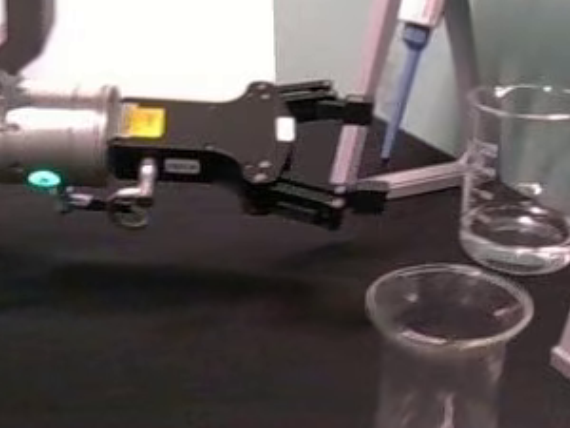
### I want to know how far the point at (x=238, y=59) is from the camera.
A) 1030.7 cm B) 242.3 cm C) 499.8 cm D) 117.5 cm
D

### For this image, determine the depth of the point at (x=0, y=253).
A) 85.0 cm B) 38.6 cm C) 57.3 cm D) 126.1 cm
C

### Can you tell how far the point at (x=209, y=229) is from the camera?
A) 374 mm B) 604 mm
B

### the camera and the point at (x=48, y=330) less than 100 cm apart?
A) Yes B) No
A

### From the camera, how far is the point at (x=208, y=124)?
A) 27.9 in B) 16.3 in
B

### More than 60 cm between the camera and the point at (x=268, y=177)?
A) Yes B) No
B

